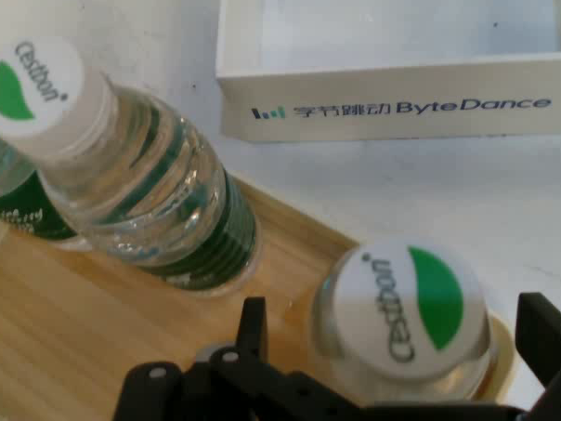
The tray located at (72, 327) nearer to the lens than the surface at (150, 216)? No.
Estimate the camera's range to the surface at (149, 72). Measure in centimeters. Approximately 37.1 cm.
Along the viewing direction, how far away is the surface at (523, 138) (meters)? Approximately 0.315 m.
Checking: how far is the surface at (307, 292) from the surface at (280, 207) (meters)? Approximately 0.051 m.
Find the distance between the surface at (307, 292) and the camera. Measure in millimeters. Approximately 309 mm.
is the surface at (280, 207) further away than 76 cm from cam No.
